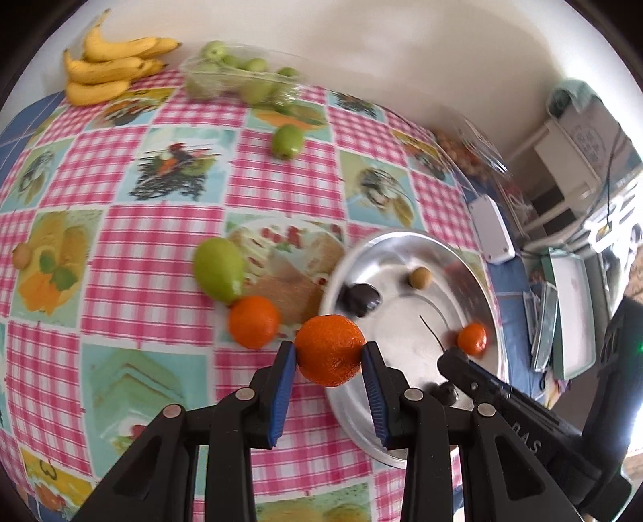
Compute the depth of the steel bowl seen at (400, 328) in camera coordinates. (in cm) 23.3 centimeters, roughly.
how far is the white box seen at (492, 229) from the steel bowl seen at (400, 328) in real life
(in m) About 0.262 meters apart.
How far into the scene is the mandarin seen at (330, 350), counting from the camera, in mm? 113 millimeters, roughly.
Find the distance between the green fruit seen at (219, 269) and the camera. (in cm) Approximately 15.4 centimeters.
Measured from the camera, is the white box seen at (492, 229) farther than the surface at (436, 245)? yep
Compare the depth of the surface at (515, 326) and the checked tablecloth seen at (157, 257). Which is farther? That's the surface at (515, 326).
